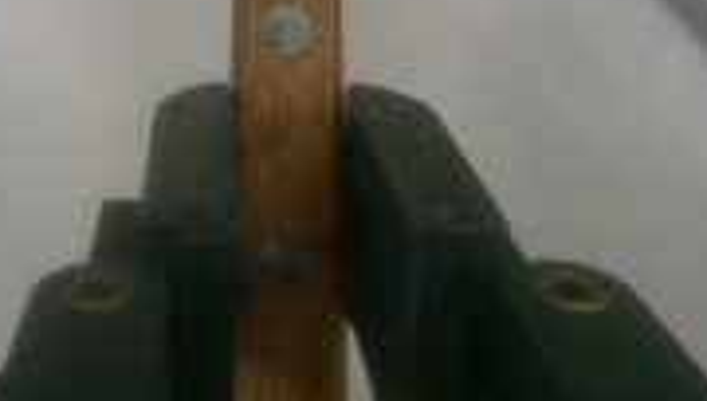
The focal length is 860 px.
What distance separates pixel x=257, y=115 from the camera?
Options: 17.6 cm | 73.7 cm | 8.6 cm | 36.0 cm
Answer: 8.6 cm
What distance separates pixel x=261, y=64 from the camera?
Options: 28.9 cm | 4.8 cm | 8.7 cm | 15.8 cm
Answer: 8.7 cm
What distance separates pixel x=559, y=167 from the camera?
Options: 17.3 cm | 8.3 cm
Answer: 17.3 cm
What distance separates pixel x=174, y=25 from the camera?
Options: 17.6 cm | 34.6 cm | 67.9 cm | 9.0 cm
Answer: 17.6 cm
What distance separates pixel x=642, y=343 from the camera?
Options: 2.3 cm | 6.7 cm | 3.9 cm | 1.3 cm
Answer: 6.7 cm
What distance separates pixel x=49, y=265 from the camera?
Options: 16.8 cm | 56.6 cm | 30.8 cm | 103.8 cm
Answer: 16.8 cm
